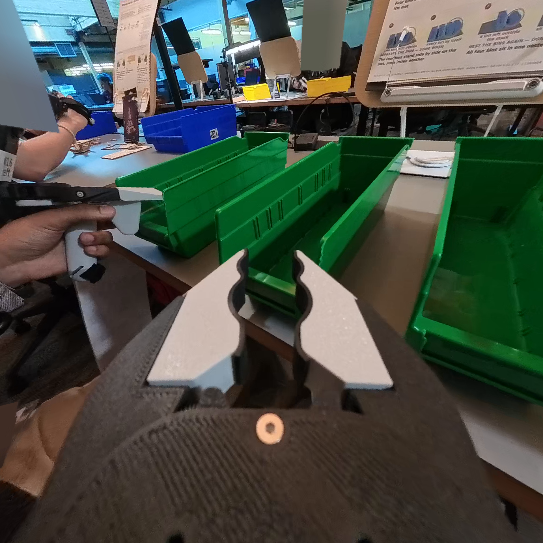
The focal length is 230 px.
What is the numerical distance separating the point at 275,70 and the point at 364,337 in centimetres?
242.9

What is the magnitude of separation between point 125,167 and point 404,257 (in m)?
0.825

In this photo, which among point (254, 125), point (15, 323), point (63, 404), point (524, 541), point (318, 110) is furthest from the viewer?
point (318, 110)

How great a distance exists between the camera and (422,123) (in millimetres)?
1966

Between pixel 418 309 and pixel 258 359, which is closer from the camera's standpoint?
pixel 418 309

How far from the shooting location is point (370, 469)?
0.145 feet

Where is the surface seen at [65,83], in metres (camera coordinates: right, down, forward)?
(-4.111, -3.756, 4.539)

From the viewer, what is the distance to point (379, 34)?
1.352 ft

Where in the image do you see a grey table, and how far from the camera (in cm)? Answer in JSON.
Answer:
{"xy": [390, 223], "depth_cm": 34.4}

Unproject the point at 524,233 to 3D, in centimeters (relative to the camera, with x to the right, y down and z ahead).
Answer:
(28.4, -4.2, 25.6)

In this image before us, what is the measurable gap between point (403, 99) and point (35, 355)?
167.7 centimetres

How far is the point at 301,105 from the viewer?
1.883 metres

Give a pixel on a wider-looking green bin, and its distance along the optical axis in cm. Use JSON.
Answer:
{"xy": [484, 264], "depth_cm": 26.1}

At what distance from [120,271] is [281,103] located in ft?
6.038

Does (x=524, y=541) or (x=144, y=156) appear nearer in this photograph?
(x=524, y=541)

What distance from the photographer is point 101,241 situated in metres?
0.285

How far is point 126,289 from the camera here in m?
0.782

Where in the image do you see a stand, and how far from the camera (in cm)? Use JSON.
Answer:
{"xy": [458, 53], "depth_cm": 35.5}

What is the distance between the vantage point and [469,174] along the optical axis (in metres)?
0.307

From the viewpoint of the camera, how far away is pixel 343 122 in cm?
190.0
